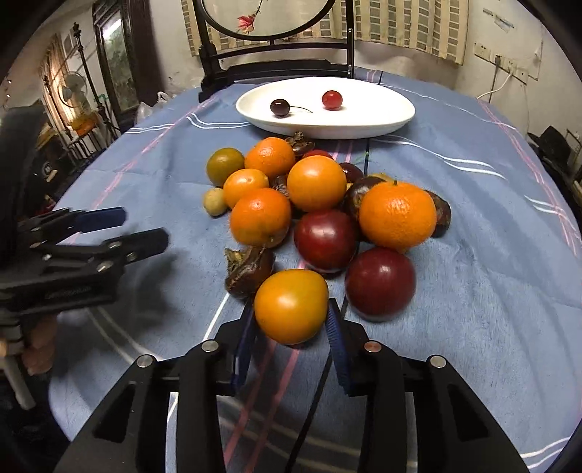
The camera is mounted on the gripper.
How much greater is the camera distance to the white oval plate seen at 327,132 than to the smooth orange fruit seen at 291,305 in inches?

by 4.1 inches

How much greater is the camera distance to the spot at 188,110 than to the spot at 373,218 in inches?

by 10.6 inches

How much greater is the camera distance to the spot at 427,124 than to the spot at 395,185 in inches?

by 5.9 inches

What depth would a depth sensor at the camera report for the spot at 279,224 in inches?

That's 5.4 inches.

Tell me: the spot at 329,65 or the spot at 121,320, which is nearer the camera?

The spot at 121,320.

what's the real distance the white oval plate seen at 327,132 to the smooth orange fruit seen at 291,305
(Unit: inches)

About 7.0 inches apart.

